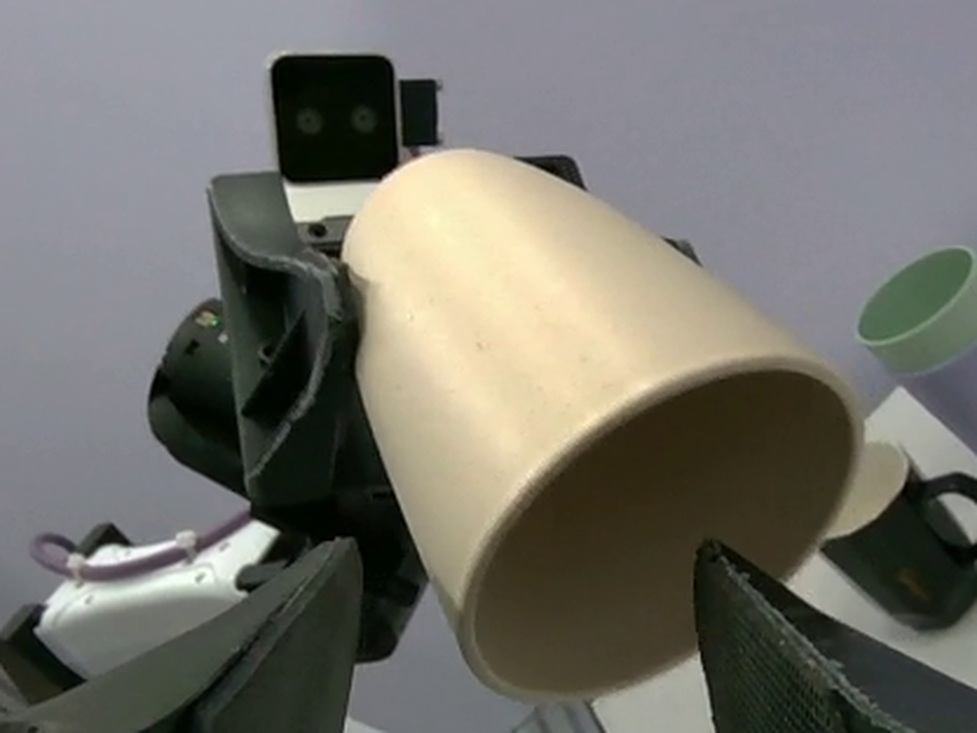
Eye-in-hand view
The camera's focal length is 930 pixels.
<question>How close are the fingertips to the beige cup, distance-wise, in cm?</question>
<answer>About 3.3 centimeters.</answer>
